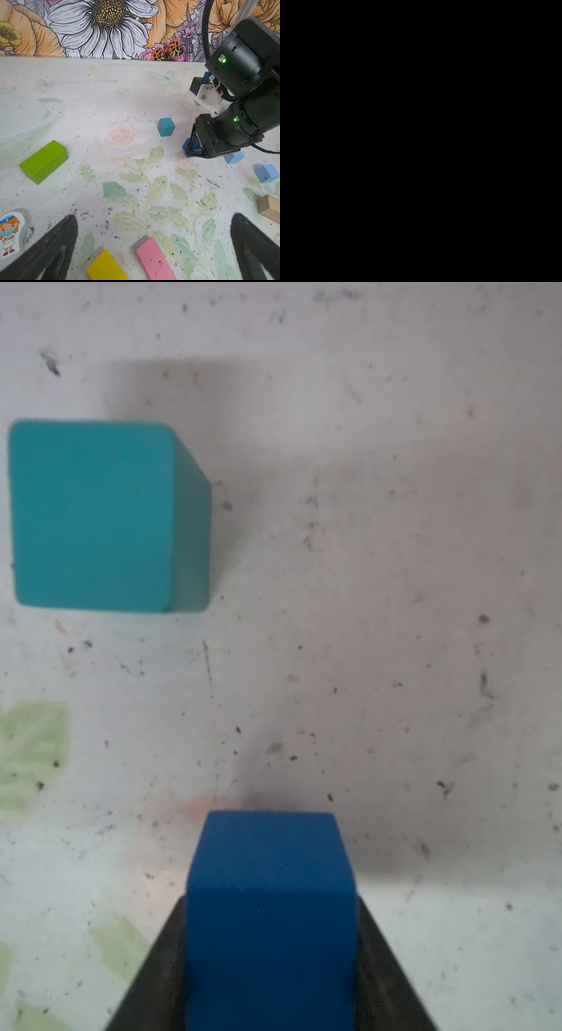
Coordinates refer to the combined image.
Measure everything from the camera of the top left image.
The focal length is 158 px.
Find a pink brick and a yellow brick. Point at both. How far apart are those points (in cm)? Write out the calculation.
Pink brick: at (155, 261), depth ≈ 21.5 cm
Yellow brick: at (106, 267), depth ≈ 20.0 cm
Difference across the image ≈ 6.2 cm
Depth difference = 21.5 - 20.0 = 1.5 cm
Distance = √(difference across the image² + depth difference²) = √(6.2² + 1.5²) = 6.4 cm
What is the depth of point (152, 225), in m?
0.257
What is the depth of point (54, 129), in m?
0.326
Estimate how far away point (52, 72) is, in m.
0.439
